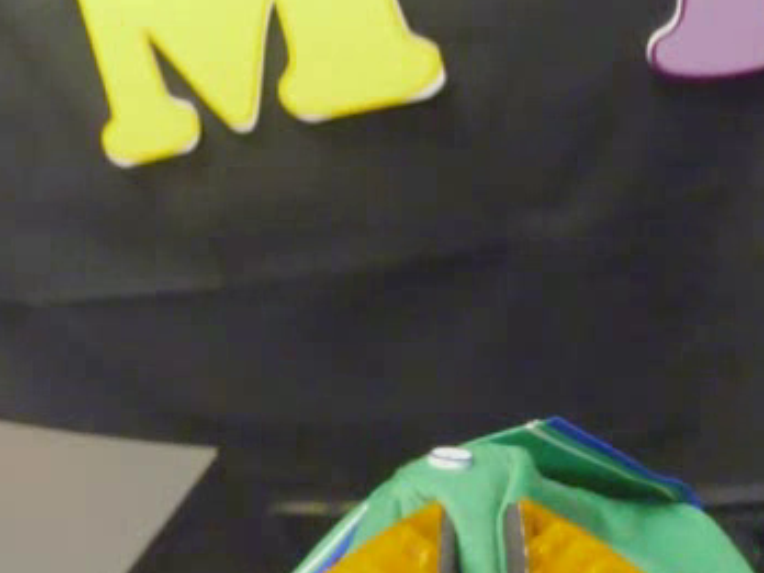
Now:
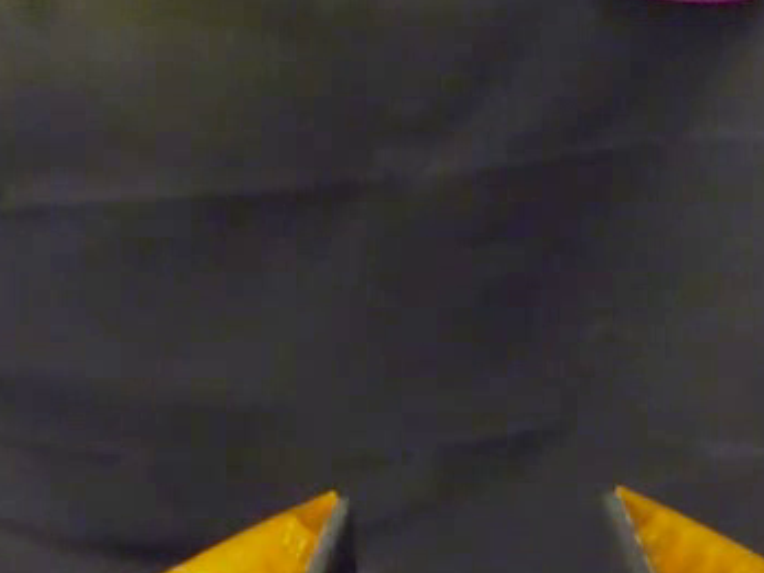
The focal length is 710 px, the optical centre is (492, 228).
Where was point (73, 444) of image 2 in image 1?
[291, 469]
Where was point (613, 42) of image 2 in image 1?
[681, 112]
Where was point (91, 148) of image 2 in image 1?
[301, 235]
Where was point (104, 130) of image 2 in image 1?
[311, 221]
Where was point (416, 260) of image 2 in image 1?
[561, 295]
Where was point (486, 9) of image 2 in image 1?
[584, 106]
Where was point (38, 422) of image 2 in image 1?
[260, 453]
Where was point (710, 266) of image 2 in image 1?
out of view
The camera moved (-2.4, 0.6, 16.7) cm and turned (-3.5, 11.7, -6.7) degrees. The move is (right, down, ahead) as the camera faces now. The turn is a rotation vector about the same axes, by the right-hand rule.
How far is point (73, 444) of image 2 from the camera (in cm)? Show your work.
Same point in image 1: (291, 469)
Lens distortion: too large to triangulate
Depth by eye ≈ 59.8 cm
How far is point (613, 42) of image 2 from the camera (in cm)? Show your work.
Same point in image 1: (681, 112)
Lens distortion: too large to triangulate
Depth by eye ≈ 45.6 cm
